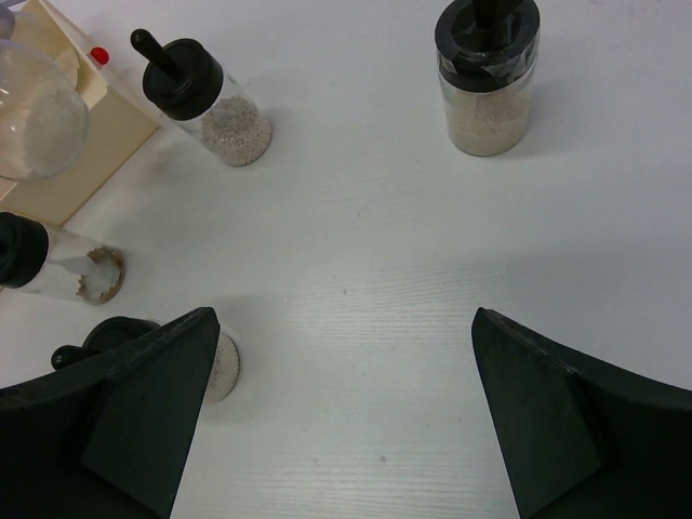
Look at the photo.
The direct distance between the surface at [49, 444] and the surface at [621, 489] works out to 9.3 cm.
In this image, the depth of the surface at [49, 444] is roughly 6.8 cm.
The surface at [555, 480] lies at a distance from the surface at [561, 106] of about 32.8 cm.
